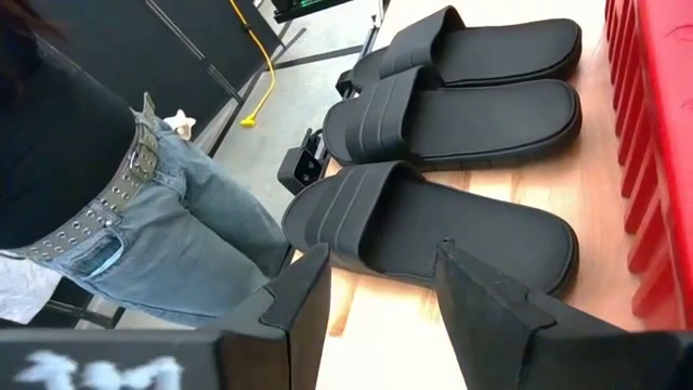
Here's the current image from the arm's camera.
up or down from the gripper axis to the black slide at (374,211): down
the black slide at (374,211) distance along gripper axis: 19.3 centimetres
